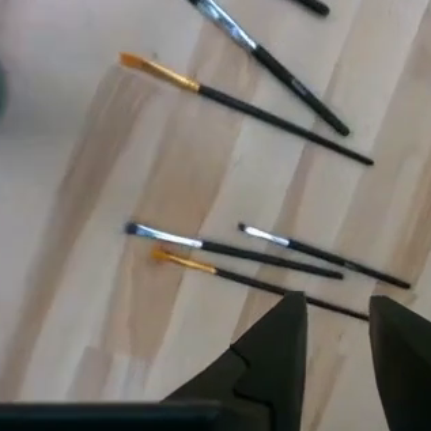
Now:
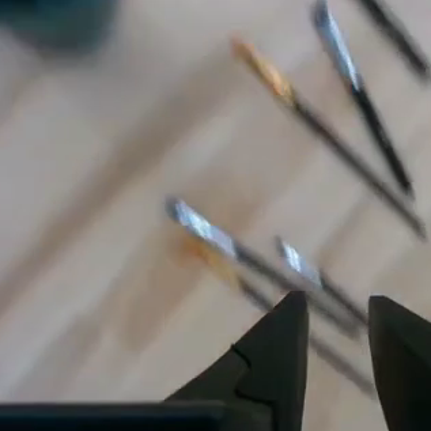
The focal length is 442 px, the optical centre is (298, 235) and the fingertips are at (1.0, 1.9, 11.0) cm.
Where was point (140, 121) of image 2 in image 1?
[71, 162]
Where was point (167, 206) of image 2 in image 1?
[127, 230]
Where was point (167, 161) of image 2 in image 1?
[110, 187]
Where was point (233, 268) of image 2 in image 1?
[206, 260]
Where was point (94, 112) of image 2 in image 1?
[26, 170]
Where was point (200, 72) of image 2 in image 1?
[105, 97]
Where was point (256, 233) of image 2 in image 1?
[214, 222]
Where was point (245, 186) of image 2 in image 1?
[190, 184]
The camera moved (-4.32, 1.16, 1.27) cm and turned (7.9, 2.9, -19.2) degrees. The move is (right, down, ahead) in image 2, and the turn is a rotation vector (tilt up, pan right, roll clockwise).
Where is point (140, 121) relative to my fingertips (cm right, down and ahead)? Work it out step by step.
Same point in image 1: (71, 162)
Lens distortion: small
With the camera's turn undone = (71, 162) rotated by (-7.9, -2.9, 19.2) degrees = (75, 147)
Parallax in x = 75 - 140 = -65 px
Pixels from centre = 75 - 298 = -223 px
Depth = (focal length · move right - pixels from centre · move ahead) / parallax = (442 · (-4.32) - (-223) · 1.27) / (-65) = (-1909.44 - (-283.21)) / (-65) = -1626.23 / (-65) = 25.0 cm
Right of the camera = (x - centre x) · depth / focal length = (140 - 298) · 25.0 / 442 = -8.9 cm
Down from the camera = (y - centre y) · depth / focal length = (121 - 235) · 25.0 / 442 = -6.4 cm
Offset = (right, down, depth) - fingertips = (-8.9, -6.4, 25.0) - (1.0, 1.9, 11.0) = (-9.9, -8.3, 14.0) cm
Would closing now pinch that exact spot? no
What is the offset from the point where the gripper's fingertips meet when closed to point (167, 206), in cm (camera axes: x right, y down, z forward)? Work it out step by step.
Same point in image 1: (127, 230)
Lens distortion: small
With the camera's turn undone = (127, 230) rotated by (-7.9, -2.9, 19.2) degrees = (103, 229)
Parallax in x = 103 - 167 = -64 px
Pixels from centre = 103 - 298 = -195 px
Depth = (focal length · move right - pixels from centre · move ahead) / parallax = (442 · (-4.32) - (-195) · 1.27) / (-64) = (-1909.44 - (-247.65)) / (-64) = -1661.79 / (-64) = 26.0 cm
Right of the camera = (x - centre x) · depth / focal length = (167 - 298) · 26.0 / 442 = -7.7 cm
Down from the camera = (y - centre y) · depth / focal length = (206 - 235) · 26.0 / 442 = -1.7 cm
Offset = (right, down, depth) - fingertips = (-7.7, -1.7, 26.0) - (1.0, 1.9, 11.0) = (-8.7, -3.6, 15.0) cm
Would closing now pinch that exact spot? no
